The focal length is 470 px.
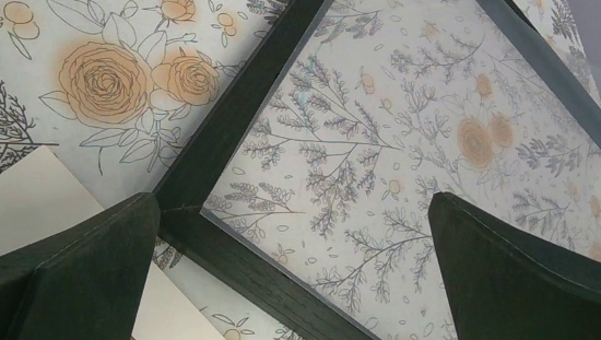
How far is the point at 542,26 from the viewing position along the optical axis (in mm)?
457

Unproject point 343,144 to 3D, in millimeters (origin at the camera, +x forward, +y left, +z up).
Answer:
(277, -25, 15)

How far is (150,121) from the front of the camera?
0.214 meters

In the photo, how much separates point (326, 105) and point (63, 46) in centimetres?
14.0

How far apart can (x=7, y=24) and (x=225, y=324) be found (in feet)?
0.516

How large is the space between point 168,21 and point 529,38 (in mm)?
334

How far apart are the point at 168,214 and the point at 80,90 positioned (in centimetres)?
6.6

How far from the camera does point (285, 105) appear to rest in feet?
0.848

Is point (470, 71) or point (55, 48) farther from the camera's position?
point (470, 71)

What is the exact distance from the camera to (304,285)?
0.232 m

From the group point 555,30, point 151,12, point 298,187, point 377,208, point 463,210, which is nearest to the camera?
point 463,210

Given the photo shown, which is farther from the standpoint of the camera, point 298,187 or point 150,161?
point 298,187

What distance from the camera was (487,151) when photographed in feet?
1.170

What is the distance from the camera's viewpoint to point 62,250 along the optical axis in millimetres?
94

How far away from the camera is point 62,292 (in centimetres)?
9.0

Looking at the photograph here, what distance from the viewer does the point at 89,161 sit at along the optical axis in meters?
0.196

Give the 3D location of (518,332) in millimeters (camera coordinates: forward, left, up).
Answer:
(93, -42, -31)

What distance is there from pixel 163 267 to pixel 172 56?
100 mm

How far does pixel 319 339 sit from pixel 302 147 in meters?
0.098

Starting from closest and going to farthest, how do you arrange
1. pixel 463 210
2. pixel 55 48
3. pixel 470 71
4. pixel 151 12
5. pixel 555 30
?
pixel 463 210 → pixel 55 48 → pixel 151 12 → pixel 470 71 → pixel 555 30

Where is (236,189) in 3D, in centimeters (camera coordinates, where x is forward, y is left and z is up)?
(23.1, 3.1, -0.9)

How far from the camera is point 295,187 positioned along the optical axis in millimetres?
251

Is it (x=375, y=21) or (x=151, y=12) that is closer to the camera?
(x=151, y=12)
